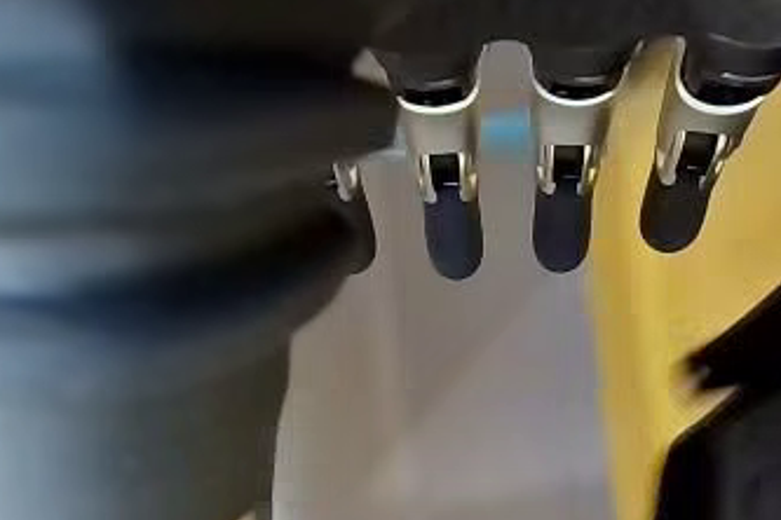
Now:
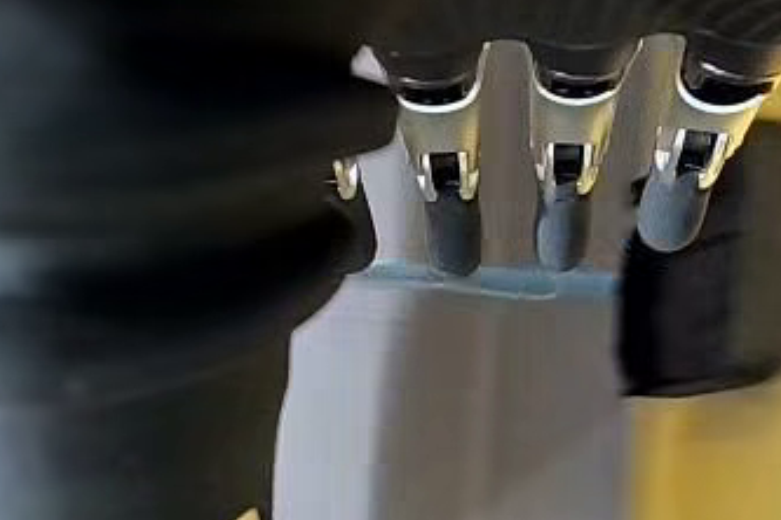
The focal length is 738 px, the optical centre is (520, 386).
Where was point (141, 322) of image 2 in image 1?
on the gripper
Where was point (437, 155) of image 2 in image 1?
on the gripper
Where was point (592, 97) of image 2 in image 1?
on the gripper
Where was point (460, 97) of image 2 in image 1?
on the gripper
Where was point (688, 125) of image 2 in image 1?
on the gripper
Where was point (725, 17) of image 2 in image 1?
on the gripper
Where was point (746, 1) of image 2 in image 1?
on the gripper
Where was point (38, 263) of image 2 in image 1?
on the gripper
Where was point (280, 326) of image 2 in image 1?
on the gripper
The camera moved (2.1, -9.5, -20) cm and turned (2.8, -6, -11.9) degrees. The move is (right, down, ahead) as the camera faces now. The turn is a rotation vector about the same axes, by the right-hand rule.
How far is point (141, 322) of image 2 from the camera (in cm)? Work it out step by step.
Match in image 1: it moves with the camera, so can't triangulate
Depth ≈ 5.4 cm
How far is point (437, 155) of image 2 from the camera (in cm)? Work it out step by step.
Match in image 1: it moves with the camera, so can't triangulate
Depth ≈ 16.7 cm
